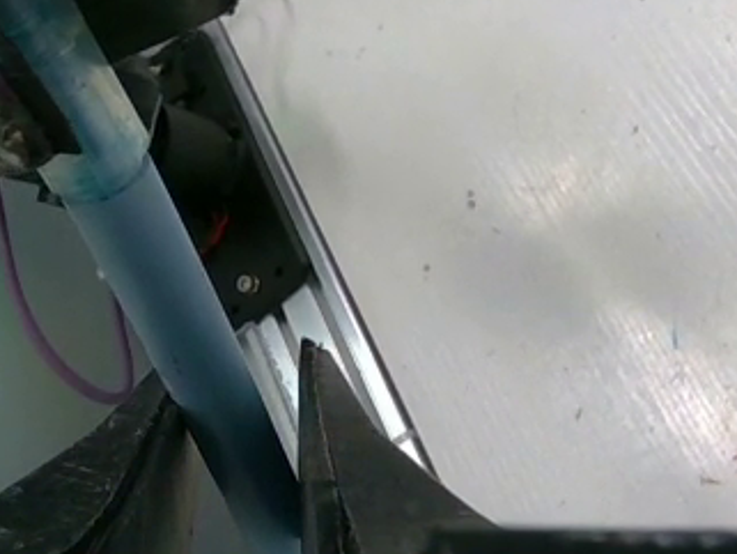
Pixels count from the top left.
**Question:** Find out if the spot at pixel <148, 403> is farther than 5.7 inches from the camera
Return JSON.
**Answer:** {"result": false}

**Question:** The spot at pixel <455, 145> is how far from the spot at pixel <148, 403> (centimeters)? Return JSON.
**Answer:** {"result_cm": 36.2}

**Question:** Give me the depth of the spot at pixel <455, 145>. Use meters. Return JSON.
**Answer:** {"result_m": 0.456}

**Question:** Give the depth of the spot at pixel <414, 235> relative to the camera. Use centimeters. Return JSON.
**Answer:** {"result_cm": 46.4}

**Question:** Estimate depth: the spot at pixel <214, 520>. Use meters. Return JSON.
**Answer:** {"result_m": 0.095}

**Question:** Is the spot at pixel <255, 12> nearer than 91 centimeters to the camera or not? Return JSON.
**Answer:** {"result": true}

